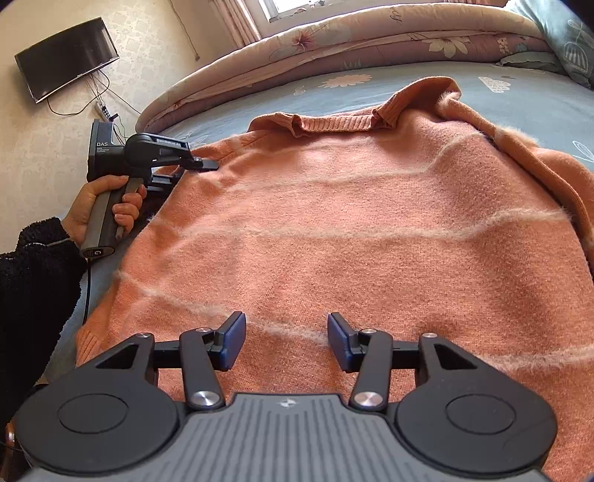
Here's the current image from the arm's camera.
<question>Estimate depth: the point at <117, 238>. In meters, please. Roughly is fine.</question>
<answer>0.30m</answer>
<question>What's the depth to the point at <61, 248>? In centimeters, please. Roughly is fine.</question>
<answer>26cm</answer>
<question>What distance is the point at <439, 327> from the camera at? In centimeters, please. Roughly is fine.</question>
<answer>14cm</answer>
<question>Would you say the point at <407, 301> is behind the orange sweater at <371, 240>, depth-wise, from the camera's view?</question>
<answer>nope</answer>
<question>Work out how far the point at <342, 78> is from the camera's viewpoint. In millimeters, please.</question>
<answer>662mm</answer>
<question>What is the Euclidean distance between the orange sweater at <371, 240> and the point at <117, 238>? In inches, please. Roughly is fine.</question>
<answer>12in</answer>
